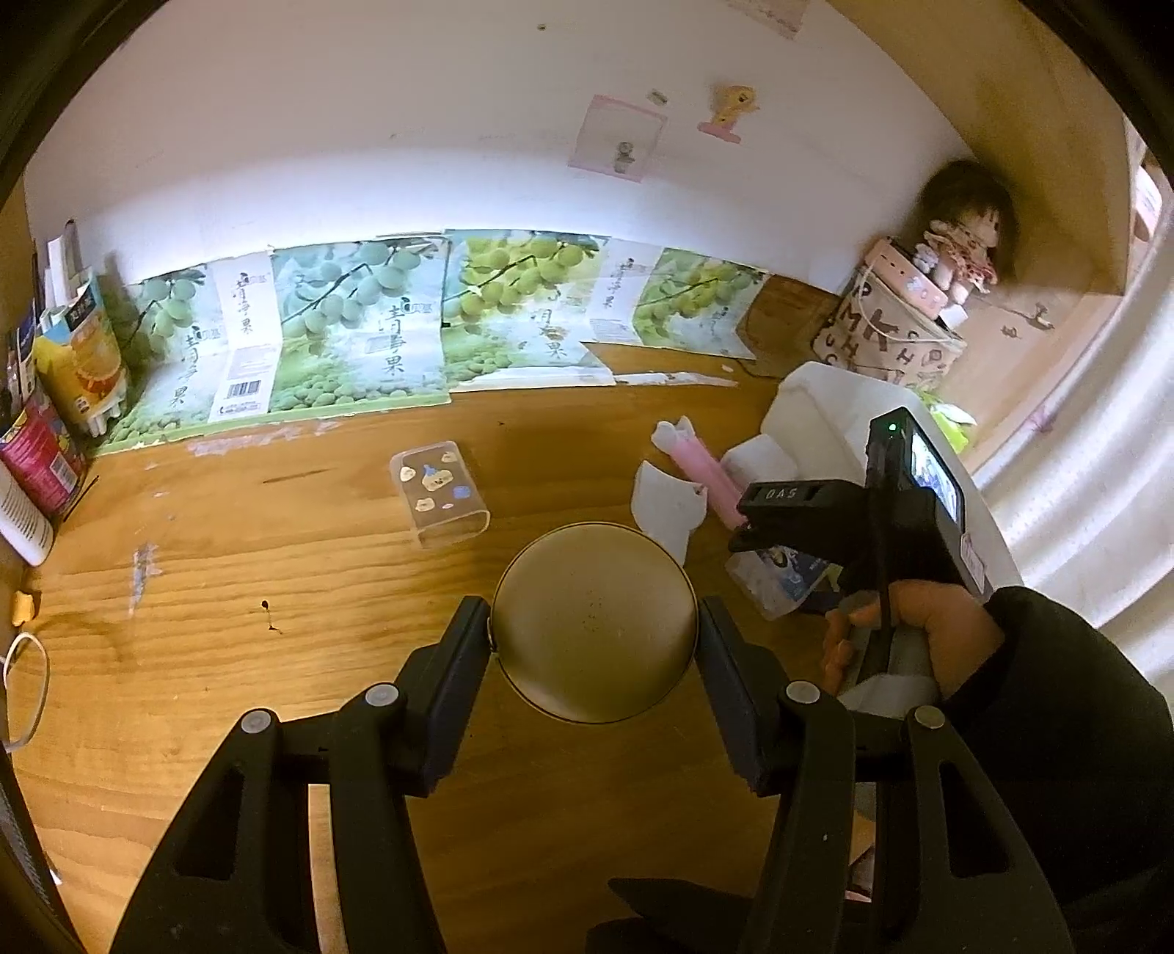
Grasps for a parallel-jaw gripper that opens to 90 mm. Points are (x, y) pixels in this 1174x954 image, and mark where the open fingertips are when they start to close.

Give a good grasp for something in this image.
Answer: [[387, 516], [482, 486]]

